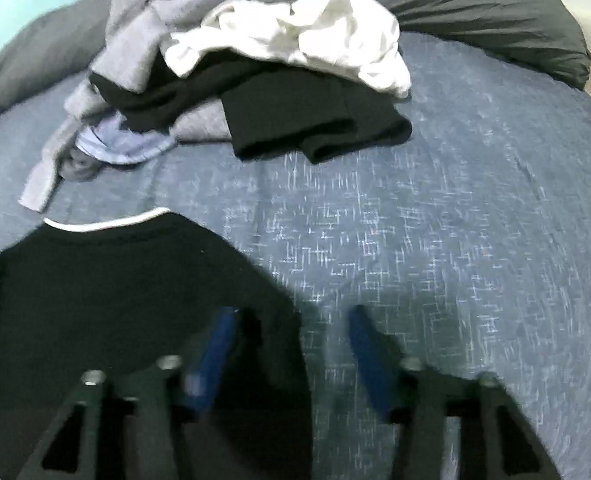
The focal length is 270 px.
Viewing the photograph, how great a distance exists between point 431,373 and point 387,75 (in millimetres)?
280

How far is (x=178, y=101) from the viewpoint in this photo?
21.4 cm

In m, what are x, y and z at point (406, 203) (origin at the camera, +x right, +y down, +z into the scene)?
(0.088, -0.029, 0.203)

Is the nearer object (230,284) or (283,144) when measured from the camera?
(230,284)

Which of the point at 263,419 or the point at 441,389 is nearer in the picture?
the point at 441,389

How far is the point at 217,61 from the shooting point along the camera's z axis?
0.212m

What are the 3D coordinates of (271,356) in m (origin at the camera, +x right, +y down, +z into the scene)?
(-0.013, 0.064, 0.139)

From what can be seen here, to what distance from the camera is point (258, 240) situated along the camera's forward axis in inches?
7.64

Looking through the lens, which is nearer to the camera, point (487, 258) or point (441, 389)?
point (441, 389)

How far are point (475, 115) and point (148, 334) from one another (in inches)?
15.74

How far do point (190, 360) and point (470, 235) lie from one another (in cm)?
21.4

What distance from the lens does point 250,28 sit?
0.196 meters

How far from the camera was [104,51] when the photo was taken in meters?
0.205

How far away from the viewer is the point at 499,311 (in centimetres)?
15.8

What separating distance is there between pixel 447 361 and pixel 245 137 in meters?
0.229

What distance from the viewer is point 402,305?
168 mm

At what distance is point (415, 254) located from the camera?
0.183m
